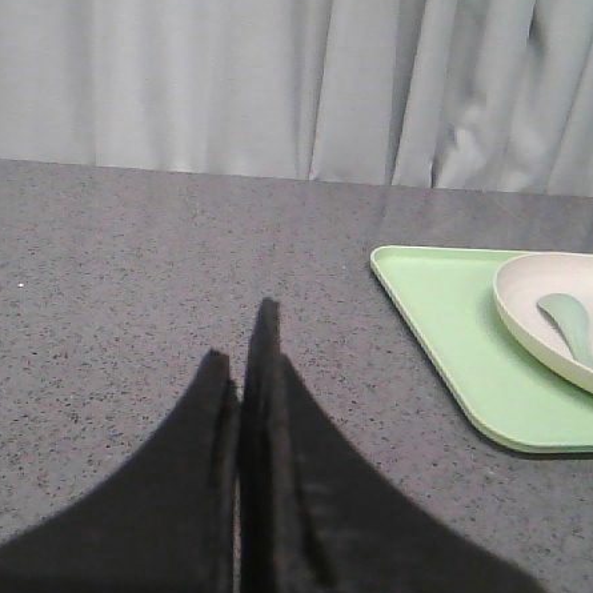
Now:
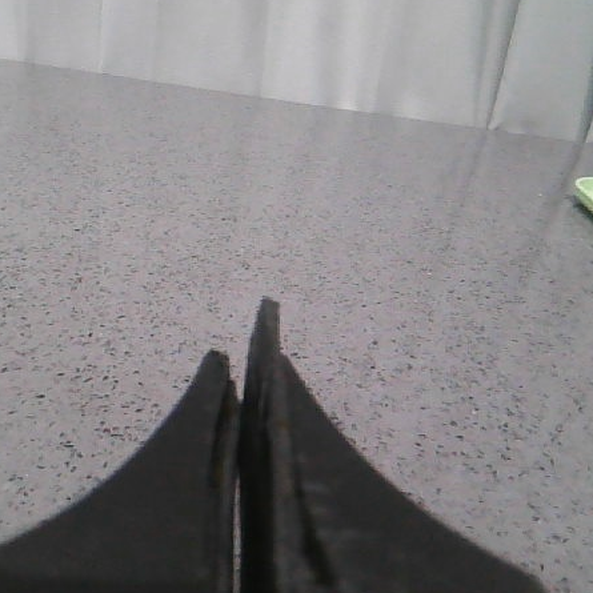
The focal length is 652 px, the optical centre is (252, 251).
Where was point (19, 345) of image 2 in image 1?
out of view
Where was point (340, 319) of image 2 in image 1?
hidden
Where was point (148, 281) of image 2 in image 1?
out of view
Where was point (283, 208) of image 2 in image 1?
[114, 327]
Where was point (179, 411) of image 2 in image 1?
on the gripper
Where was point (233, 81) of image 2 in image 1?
[67, 151]
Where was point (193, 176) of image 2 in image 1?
[27, 297]
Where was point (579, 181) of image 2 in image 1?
[374, 252]
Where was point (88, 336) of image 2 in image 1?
out of view
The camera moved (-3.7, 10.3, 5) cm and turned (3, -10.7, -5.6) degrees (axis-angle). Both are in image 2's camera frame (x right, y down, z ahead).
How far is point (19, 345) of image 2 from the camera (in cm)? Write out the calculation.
Same point in image 1: out of view, so can't triangulate
Estimated depth ≈ 25.8 cm
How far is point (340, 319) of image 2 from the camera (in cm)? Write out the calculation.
Same point in image 1: hidden, so can't triangulate
Estimated depth ≈ 30.8 cm
